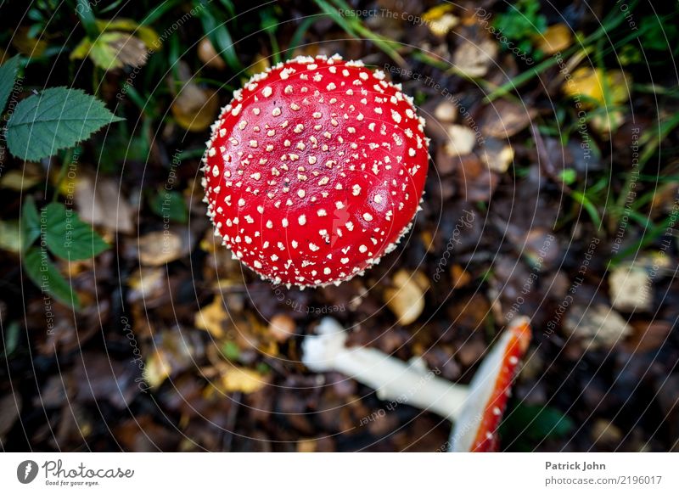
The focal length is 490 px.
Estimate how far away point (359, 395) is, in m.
0.350
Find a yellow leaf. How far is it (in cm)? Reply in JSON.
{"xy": [597, 86], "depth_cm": 32.3}
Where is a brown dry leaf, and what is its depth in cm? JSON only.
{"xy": [193, 103], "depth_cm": 31.4}
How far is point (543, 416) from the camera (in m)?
0.329
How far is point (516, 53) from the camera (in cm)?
32.3
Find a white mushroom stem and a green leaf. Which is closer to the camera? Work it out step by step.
White mushroom stem: pixel (426, 385), depth ≈ 34.1 cm
Green leaf: pixel (54, 122), depth ≈ 25.5 cm
Depths: 25.5 < 34.1
Closer to the camera: green leaf
